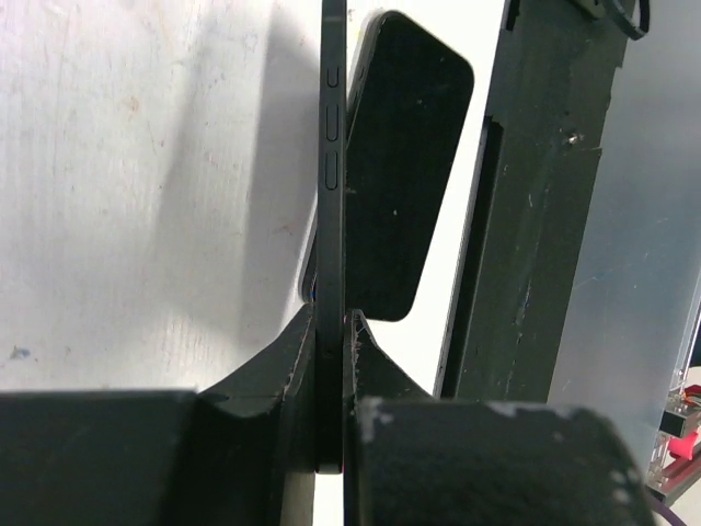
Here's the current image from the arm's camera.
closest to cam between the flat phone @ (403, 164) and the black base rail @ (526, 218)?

the flat phone

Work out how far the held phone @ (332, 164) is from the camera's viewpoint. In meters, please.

0.112 metres

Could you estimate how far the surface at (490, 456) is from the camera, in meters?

0.031 metres

